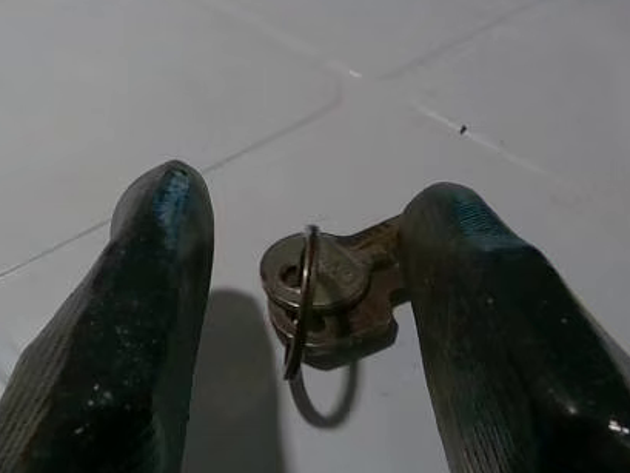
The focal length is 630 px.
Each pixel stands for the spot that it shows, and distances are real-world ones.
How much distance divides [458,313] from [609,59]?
138 mm

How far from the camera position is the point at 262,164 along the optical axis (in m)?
0.148

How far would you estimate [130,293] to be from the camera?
6.6cm

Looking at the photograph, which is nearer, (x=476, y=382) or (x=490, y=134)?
(x=476, y=382)

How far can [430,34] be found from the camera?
0.189 m

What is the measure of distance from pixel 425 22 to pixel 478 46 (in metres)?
0.019

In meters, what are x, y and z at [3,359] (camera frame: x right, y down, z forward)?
(-0.056, 0.022, 0.110)

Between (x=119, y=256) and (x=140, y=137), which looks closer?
(x=119, y=256)

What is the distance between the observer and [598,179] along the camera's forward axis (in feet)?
0.494

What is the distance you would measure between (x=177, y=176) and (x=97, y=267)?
28mm

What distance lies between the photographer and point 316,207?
0.139m

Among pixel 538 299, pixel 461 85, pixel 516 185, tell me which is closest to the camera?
pixel 538 299

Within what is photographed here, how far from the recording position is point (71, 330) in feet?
0.205

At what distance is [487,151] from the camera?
0.508ft

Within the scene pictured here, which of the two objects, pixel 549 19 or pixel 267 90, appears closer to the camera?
pixel 267 90

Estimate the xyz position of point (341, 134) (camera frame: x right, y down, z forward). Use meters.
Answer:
(0.006, -0.026, 0.157)

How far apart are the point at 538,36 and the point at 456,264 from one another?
0.447ft

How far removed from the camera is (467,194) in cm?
10.1

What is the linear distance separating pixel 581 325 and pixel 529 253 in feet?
0.040

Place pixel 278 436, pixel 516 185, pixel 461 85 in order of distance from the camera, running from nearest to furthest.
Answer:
pixel 278 436 < pixel 516 185 < pixel 461 85

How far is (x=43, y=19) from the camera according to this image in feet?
0.610

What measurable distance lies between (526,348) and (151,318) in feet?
0.125

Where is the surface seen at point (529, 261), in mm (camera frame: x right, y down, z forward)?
(25, 3, 76)
